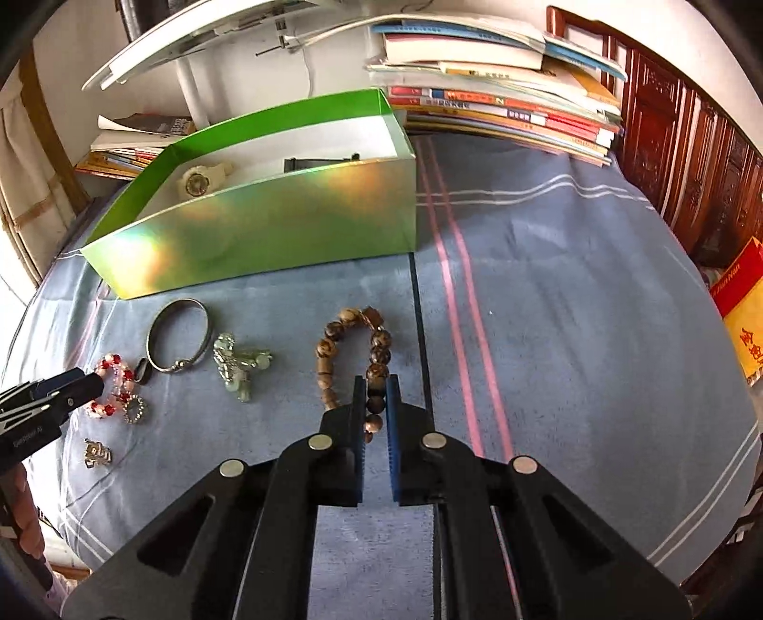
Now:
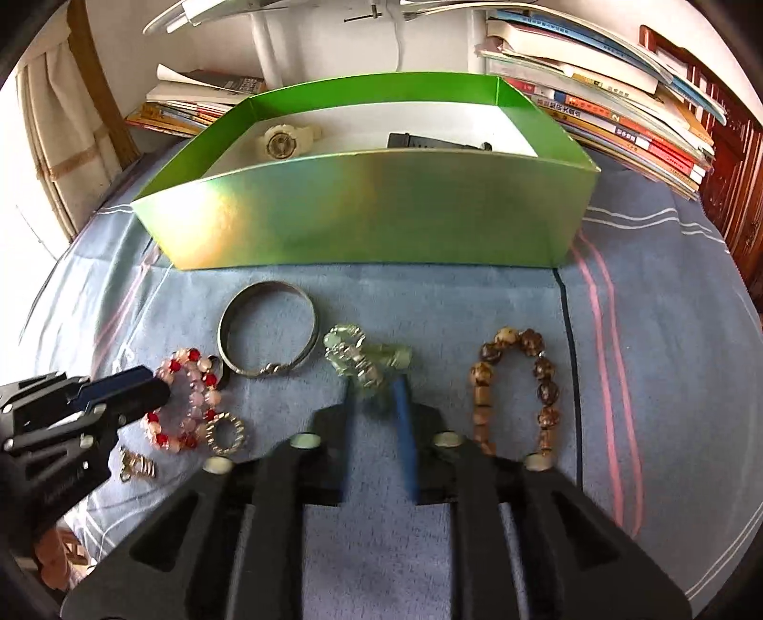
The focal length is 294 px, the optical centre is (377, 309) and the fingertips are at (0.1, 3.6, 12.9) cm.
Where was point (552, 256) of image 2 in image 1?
[408, 242]
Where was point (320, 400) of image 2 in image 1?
[214, 384]
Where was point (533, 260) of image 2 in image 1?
[385, 248]
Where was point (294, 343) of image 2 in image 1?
[197, 344]
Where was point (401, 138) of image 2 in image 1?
[289, 163]
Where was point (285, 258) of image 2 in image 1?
[197, 280]
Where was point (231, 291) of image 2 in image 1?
[158, 311]
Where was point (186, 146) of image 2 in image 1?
[123, 192]
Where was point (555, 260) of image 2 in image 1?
[411, 245]
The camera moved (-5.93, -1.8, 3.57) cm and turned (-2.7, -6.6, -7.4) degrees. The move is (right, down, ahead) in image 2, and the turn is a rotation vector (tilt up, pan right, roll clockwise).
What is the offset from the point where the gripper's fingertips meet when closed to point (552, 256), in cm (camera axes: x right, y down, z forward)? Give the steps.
Same point in image 1: (408, 242)
Lens distortion: too large to triangulate
Depth by eye ~ 14.9 cm
Right of the camera ~ 10.3 cm
Down from the camera ~ -3.1 cm
From the fingertips = (right, down, depth) - fingertips = (10.3, -3.1, 14.9) - (0.1, 3.6, 12.9) = (10.2, -6.7, 2.0) cm
Between the fingers? no
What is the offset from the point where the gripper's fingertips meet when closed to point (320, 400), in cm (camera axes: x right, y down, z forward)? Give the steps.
Same point in image 1: (214, 384)
Lens distortion: too large to triangulate
Depth by eye ~ 13.2 cm
Right of the camera ~ -2.7 cm
Down from the camera ~ 4.3 cm
From the fingertips = (right, down, depth) - fingertips = (-2.7, 4.3, 13.2) - (0.1, 3.6, 12.9) = (-2.8, 0.7, 0.3) cm
Between the fingers? maybe
